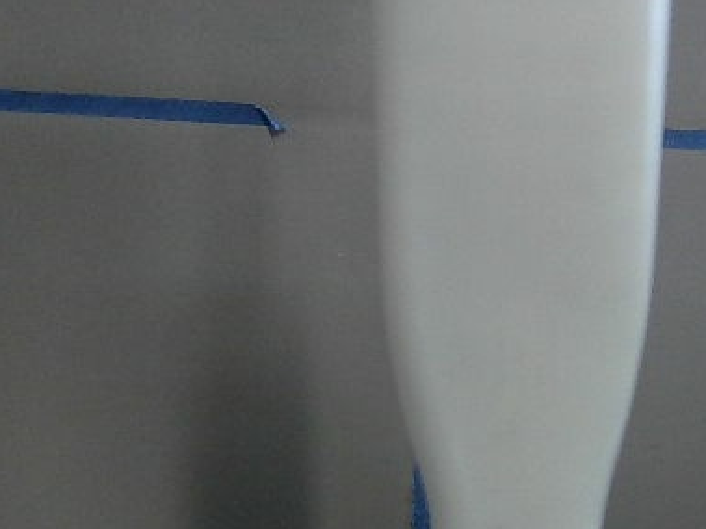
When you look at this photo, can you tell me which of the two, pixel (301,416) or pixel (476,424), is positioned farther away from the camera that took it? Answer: pixel (301,416)
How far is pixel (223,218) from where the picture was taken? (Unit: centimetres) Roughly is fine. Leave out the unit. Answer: 41
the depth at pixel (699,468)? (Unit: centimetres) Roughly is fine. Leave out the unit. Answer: 42
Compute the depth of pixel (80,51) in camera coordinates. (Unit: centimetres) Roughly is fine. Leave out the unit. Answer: 41
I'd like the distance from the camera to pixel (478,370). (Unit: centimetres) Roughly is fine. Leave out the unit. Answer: 13
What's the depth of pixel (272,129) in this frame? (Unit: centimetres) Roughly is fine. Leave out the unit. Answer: 41
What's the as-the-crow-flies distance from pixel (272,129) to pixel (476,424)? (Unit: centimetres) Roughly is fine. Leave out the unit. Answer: 30
